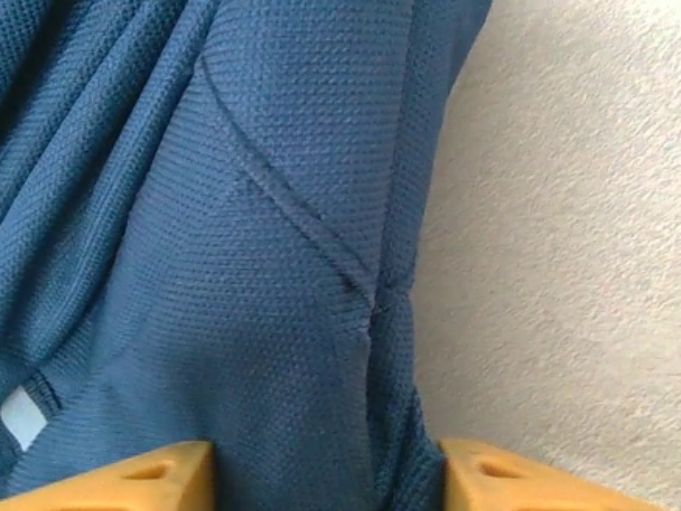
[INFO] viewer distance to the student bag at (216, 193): 7.9 cm
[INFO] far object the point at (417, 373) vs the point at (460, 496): the point at (417, 373)
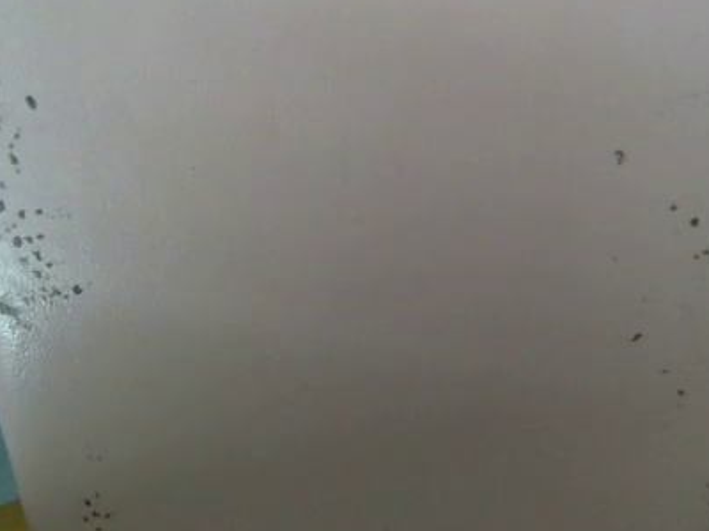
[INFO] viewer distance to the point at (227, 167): 5.9 cm
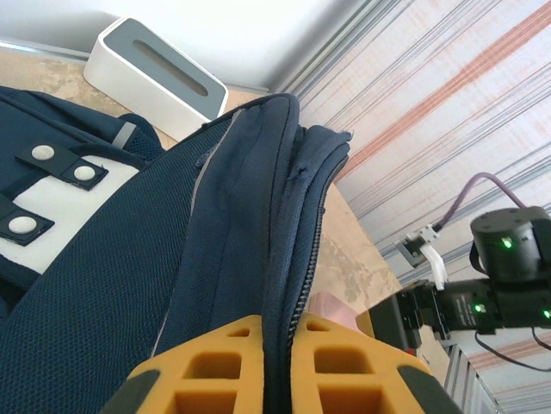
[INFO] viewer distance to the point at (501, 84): 62.7 cm
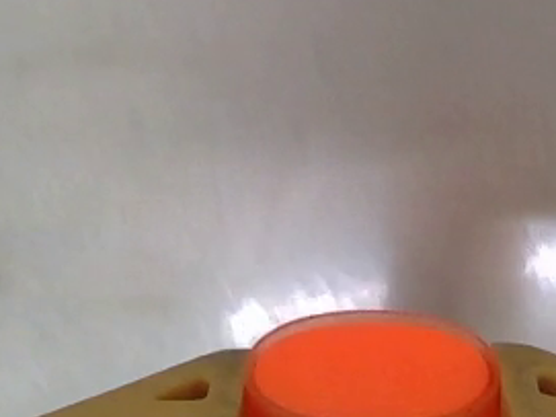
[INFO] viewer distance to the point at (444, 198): 11.4 cm
